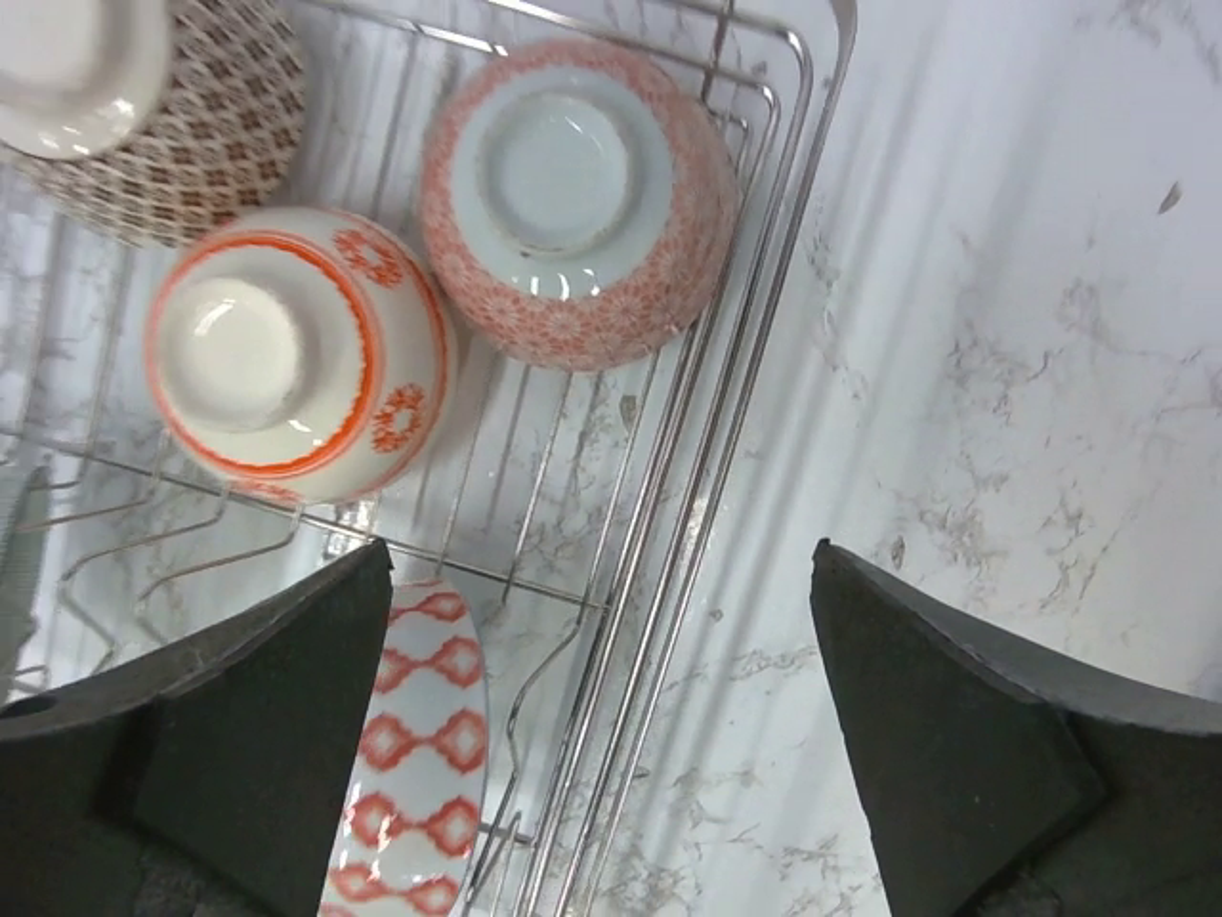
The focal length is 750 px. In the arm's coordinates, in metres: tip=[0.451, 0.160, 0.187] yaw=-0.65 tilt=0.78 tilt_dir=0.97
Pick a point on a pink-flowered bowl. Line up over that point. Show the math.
Pink-flowered bowl: pixel (579, 201)
Going straight down, the gripper lands at: (621, 475)
Error right in the image ≈ -0.010 m
Error up in the image ≈ 0.091 m
Image right, in the arm's axes = (cos(yaw), sin(yaw)) = (cos(-0.65), sin(-0.65)) = (0.796, -0.605)
Image up, in the arm's axes = (-sin(yaw), cos(yaw)) = (0.605, 0.796)
Move = error right × image right + error up × image up = -0.010 × (0.796, -0.605) + 0.091 × (0.605, 0.796) = (0.047, 0.078) m
Target = tip + move = (0.451, 0.160) + (0.047, 0.078) = (0.498, 0.238) m
Distance to move = √(0.047² + 0.078²) = 0.091 m
Already lined up (within 0.02 m)? 0.091 ≥ 0.02, so no
